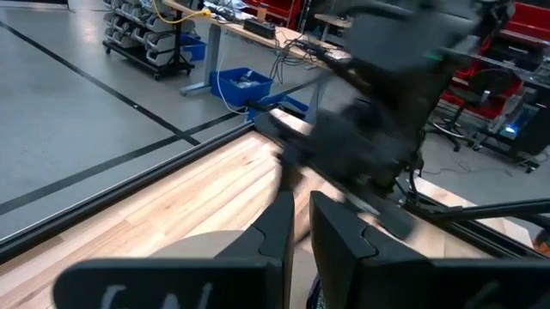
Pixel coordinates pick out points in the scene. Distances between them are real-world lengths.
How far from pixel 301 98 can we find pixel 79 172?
233.5 cm

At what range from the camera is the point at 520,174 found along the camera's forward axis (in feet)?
9.95

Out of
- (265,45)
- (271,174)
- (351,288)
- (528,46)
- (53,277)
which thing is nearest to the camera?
(351,288)

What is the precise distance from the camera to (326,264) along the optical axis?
0.08 m

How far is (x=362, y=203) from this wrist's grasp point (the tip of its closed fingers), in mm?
149

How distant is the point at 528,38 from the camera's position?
125.21 inches

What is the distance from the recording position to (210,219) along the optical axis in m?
0.48

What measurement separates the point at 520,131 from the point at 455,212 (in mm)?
3499

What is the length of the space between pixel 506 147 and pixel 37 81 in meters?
4.91

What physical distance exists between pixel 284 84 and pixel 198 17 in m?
1.45

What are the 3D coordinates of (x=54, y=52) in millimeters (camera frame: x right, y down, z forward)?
(-2287, -1072, 2826)

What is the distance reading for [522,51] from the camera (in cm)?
325.6

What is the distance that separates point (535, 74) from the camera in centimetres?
297.5

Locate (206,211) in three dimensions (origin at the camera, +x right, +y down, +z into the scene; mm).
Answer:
(-126, 98, 498)

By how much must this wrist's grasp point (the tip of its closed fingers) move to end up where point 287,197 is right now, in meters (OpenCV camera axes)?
(-0.007, -0.005, -0.012)

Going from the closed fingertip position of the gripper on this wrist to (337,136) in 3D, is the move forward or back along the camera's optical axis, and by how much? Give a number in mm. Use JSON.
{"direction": "forward", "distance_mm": 106}

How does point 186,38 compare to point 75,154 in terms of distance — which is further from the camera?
point 186,38

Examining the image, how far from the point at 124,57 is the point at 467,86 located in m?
3.96

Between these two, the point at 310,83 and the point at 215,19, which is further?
the point at 310,83

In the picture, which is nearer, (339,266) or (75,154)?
(339,266)

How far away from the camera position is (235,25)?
2164mm

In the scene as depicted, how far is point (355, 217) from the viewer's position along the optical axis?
8.0 cm

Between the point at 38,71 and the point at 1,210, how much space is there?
1.74m

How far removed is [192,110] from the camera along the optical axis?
251.8 centimetres

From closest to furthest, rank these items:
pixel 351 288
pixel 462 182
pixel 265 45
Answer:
pixel 351 288, pixel 265 45, pixel 462 182

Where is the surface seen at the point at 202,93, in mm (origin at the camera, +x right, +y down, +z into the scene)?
(-765, -645, 2840)

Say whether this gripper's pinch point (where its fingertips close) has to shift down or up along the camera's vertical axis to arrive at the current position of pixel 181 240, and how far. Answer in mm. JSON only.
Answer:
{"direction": "down", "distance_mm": 113}
